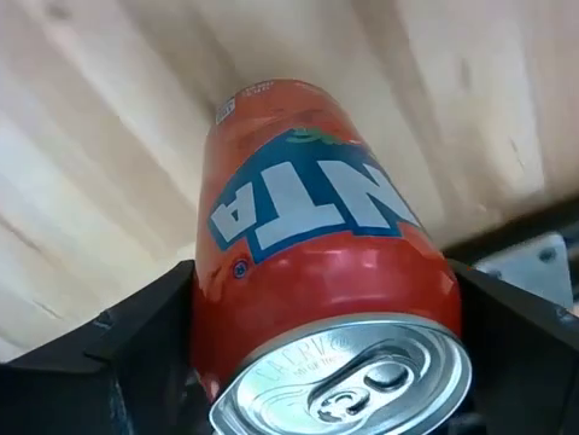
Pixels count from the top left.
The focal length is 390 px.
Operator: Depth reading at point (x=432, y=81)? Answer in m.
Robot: 0.179
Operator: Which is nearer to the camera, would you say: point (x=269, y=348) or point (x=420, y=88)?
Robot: point (x=269, y=348)
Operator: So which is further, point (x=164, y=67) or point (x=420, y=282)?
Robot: point (x=164, y=67)
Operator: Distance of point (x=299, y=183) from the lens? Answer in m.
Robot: 0.090
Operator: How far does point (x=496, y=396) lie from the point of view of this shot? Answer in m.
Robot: 0.080
